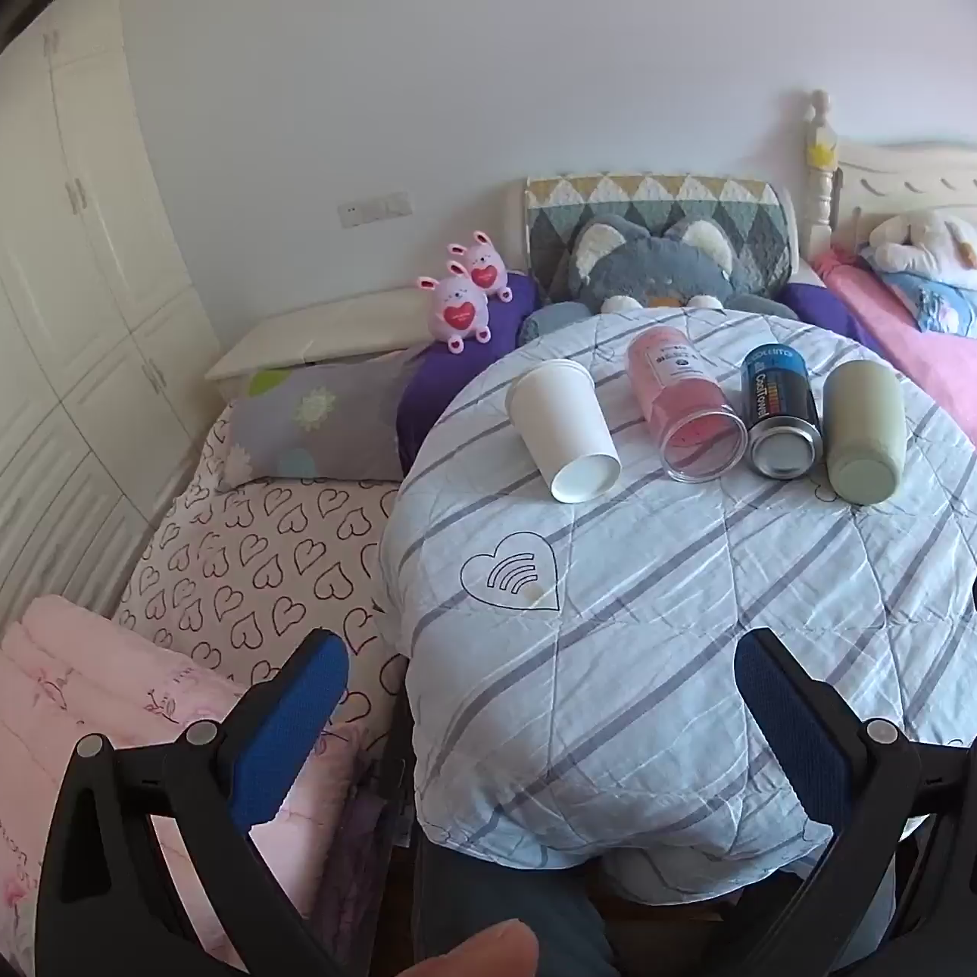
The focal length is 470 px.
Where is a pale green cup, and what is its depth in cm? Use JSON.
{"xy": [865, 430], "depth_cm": 27.2}
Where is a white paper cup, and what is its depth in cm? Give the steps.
Location: (562, 430)
Endpoints: (535, 367), (598, 495)
Span in the image = sqrt((598 - 535)^2 + (495 - 367)^2) = 143 px
True span: about 10.6 cm
Depth = focal length * true span / span in the image = 470 * 10.6 / 143 = 34.8 cm
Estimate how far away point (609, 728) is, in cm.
22.5
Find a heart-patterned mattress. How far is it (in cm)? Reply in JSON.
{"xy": [246, 576], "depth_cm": 87.9}
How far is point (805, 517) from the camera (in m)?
0.30
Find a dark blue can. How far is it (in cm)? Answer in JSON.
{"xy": [780, 413], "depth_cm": 29.8}
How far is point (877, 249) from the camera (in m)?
0.84
